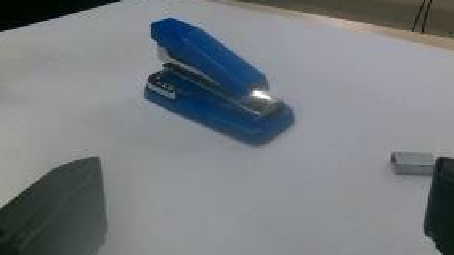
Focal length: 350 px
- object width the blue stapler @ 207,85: 0.06 m
